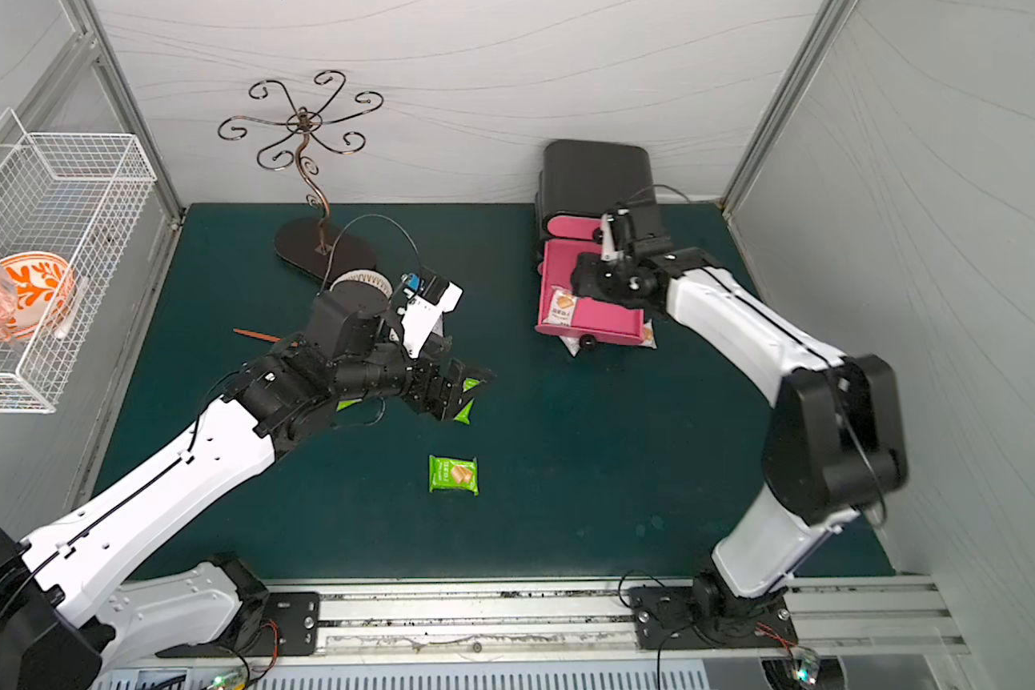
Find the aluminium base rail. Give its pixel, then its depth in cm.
(479, 631), 75.3 cm
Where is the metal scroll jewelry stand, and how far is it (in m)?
(320, 245), 1.140 m
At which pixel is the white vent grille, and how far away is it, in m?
(691, 676), 0.720 m
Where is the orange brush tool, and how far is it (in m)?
(282, 341), 0.577 m
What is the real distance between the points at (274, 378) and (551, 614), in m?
0.527
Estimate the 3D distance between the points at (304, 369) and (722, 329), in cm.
41.7
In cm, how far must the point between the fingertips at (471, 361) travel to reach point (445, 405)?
10.2
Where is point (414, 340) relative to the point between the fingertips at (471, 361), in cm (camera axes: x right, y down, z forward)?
-6.7, -3.6, -7.6
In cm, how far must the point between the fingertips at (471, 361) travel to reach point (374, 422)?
13.9
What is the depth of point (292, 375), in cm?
55.1
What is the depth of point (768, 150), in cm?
113.9
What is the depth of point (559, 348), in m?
1.018
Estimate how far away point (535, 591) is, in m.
0.785
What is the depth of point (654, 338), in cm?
102.6
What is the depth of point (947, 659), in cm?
72.9
